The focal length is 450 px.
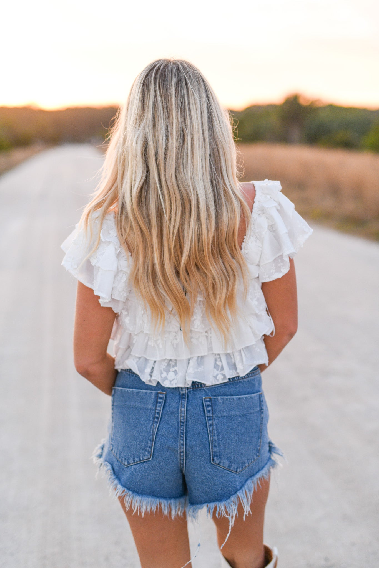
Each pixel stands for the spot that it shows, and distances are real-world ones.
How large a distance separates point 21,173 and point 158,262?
901 inches

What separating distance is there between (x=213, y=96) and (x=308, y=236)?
0.47 meters

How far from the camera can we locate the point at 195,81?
1166mm

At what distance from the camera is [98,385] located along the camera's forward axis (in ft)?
4.71

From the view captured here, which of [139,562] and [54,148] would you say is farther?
[54,148]

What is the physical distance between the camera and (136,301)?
1.25m

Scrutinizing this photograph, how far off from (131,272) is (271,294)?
1.42 feet

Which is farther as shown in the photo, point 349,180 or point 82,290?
point 349,180

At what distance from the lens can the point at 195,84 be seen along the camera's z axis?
1164 millimetres

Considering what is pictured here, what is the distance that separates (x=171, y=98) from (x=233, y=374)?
76 centimetres

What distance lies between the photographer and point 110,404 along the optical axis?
313cm

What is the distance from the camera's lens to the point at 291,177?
13047mm

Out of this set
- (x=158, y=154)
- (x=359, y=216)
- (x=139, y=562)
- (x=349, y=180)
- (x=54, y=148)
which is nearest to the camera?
(x=158, y=154)

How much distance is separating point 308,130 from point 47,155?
82.9 feet

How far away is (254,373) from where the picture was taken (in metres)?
1.31

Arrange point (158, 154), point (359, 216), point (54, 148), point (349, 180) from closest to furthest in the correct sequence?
point (158, 154) → point (359, 216) → point (349, 180) → point (54, 148)

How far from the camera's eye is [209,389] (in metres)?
1.22

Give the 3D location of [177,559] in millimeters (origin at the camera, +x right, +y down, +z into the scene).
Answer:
(-35, 774, 1248)

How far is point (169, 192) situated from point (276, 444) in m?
2.01

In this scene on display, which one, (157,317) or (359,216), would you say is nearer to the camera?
(157,317)

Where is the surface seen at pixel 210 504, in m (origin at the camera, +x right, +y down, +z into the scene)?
(0.06, 0.60, 1.22)

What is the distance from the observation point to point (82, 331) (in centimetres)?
124

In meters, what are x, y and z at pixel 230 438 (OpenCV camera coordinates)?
(0.11, 0.42, 1.20)
